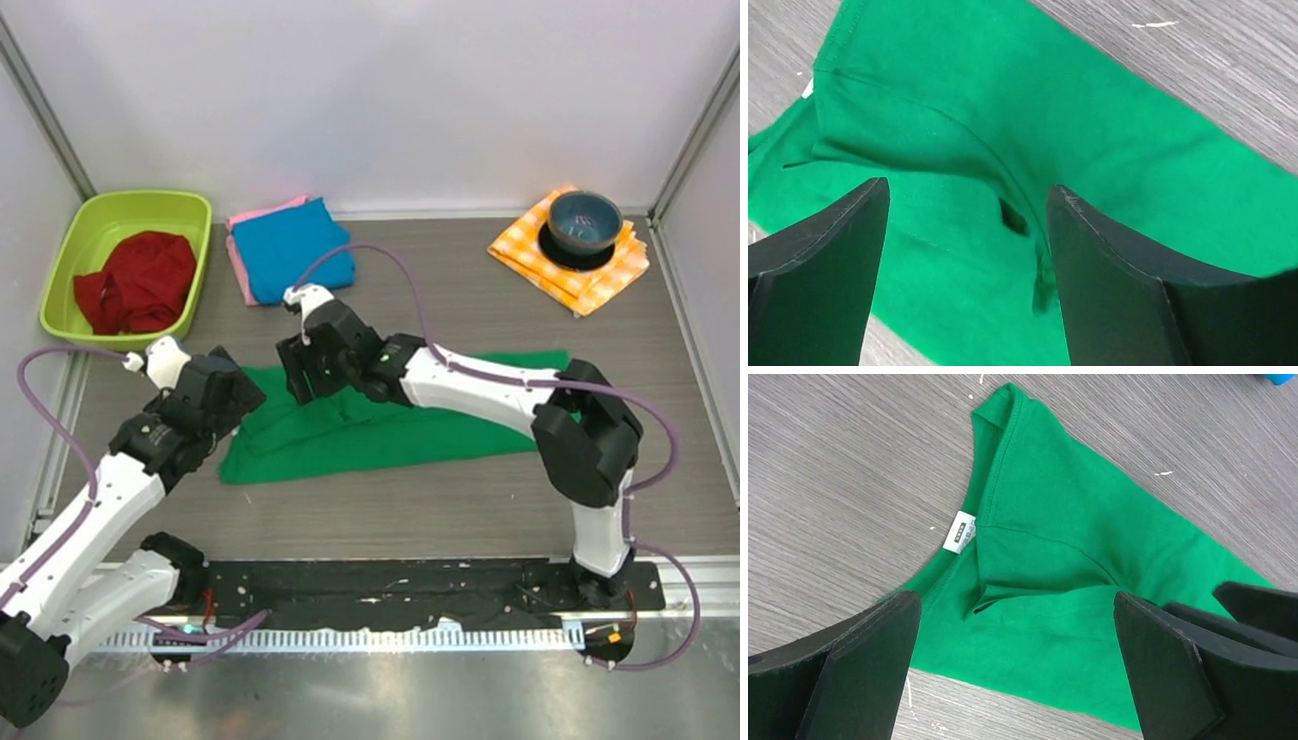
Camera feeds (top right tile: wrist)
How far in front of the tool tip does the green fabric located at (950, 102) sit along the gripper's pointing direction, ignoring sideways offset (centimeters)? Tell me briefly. The green fabric located at (950, 102): 10cm.
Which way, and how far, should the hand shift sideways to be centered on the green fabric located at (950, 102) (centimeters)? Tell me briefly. From here, 1cm left.
